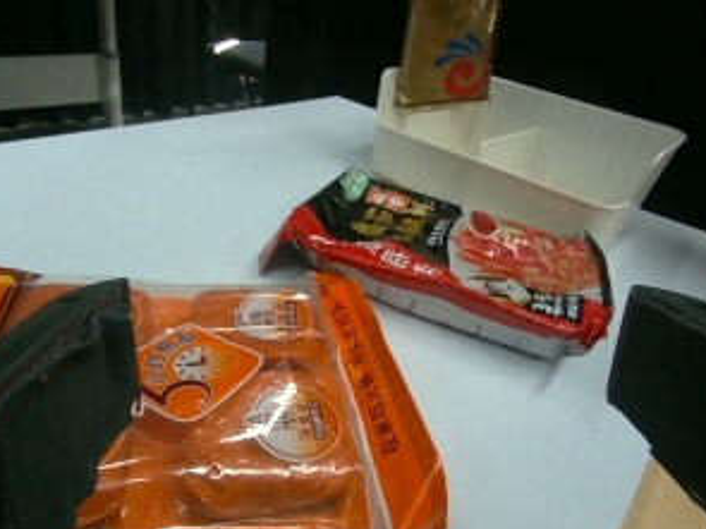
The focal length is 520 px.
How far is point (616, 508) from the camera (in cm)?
21.8
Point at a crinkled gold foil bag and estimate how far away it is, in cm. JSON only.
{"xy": [451, 27], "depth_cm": 43.2}
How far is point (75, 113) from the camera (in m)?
2.09
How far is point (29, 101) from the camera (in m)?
1.60
